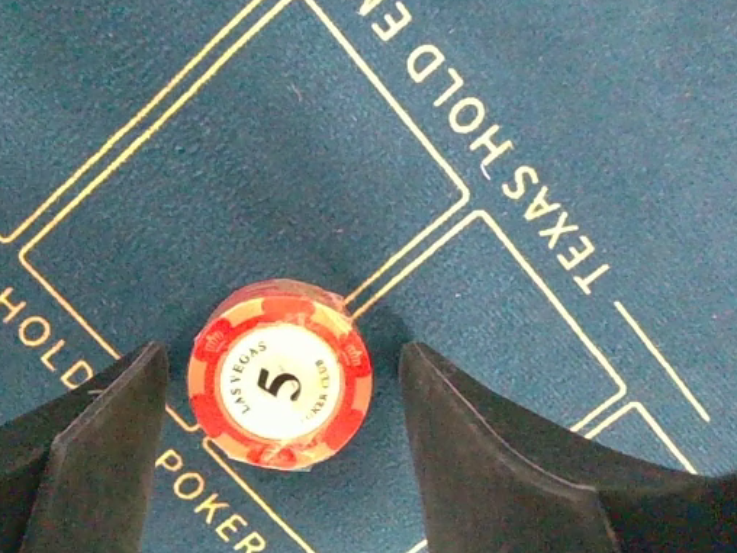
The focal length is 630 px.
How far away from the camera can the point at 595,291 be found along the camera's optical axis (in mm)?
155

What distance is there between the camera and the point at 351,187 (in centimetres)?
14.2

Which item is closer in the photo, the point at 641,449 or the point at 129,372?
the point at 129,372

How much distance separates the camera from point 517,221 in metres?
0.149

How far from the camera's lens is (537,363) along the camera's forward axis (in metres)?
0.157

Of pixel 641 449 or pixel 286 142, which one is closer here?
pixel 286 142

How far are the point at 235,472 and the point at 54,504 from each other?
85 mm

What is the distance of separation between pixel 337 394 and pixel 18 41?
4.05 inches

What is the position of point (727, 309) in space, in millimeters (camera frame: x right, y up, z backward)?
(85, -8, -160)

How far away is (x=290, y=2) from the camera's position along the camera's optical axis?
0.132 m

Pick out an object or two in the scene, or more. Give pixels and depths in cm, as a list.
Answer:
- round dark blue mat (491,31): 13.8 cm

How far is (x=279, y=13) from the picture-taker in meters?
0.132

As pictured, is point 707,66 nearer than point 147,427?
No

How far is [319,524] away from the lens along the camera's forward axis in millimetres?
161

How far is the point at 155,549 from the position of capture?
0.517 ft

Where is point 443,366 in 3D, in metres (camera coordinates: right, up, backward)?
(0.014, -0.018, -0.125)

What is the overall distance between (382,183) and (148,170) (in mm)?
53

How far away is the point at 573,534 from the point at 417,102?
0.100m
